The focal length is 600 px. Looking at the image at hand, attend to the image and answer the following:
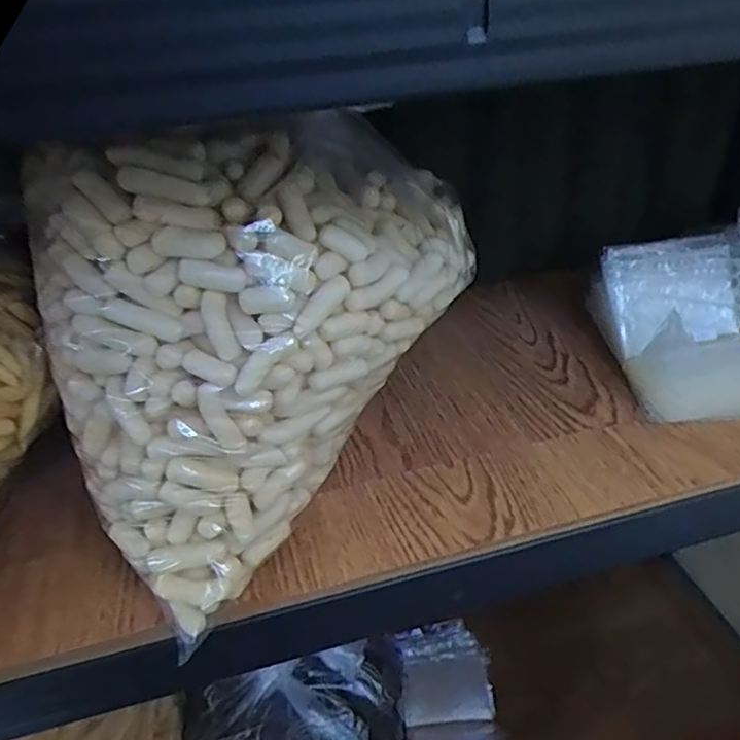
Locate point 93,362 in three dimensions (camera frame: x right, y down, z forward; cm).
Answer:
(-14.0, -0.4, 30.8)

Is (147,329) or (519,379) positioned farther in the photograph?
(519,379)

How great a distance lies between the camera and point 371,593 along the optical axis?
0.339 metres

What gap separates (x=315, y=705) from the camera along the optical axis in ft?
1.869

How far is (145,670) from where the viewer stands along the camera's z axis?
1.069ft

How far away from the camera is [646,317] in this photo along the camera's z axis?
473 mm

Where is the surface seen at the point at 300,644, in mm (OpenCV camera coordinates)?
(-41, 161, 351)

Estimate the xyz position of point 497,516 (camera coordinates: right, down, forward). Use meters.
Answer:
(0.078, 0.089, 0.364)

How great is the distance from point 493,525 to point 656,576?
0.644 m

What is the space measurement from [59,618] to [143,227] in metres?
0.218

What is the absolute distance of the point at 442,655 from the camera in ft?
2.401

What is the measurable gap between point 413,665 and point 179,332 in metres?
0.586

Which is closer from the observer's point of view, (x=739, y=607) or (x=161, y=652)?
(x=161, y=652)

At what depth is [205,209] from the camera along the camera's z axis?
281mm

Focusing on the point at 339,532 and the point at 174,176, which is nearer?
the point at 174,176

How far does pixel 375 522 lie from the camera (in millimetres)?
370

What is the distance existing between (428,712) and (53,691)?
0.522 meters

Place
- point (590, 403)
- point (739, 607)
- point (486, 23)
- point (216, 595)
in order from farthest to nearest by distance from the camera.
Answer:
point (739, 607) → point (590, 403) → point (216, 595) → point (486, 23)

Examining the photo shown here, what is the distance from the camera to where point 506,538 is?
1.153 feet

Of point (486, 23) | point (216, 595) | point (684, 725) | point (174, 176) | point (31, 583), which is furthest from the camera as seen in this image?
point (684, 725)

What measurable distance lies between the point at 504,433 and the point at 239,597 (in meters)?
0.212

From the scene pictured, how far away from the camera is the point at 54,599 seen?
0.343 m

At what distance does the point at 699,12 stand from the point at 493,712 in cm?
74.3
